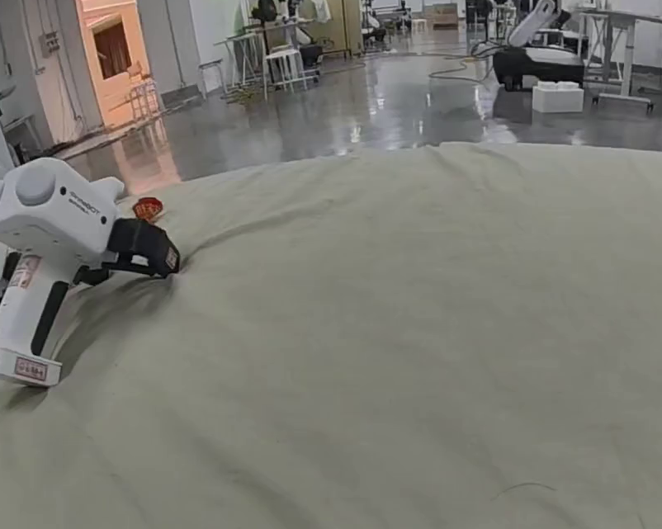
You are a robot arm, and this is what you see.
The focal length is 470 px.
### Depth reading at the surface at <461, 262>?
392 mm

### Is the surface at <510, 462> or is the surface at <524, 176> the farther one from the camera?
the surface at <524, 176>

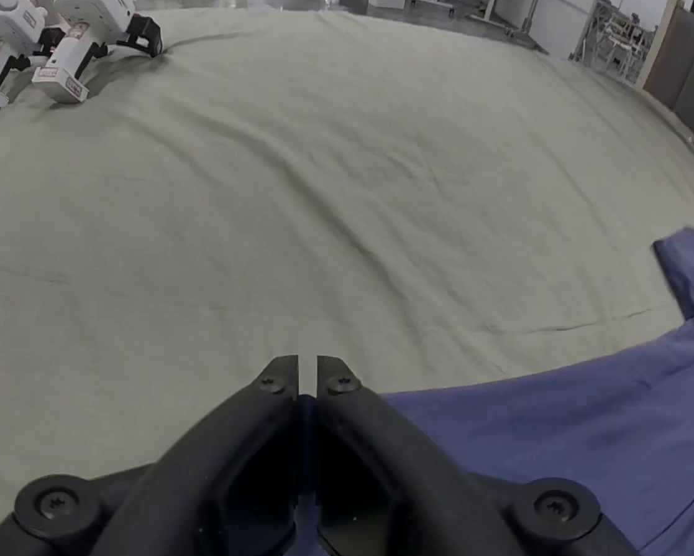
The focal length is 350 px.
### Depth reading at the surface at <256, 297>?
237 mm

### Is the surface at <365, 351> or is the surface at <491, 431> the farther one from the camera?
the surface at <365, 351>

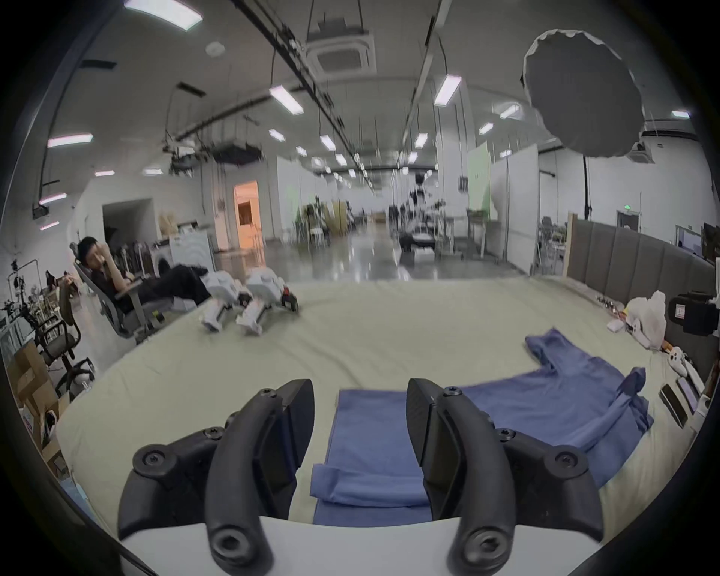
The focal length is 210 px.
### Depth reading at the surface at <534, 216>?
2036 mm

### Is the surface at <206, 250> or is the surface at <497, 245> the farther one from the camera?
the surface at <497, 245>

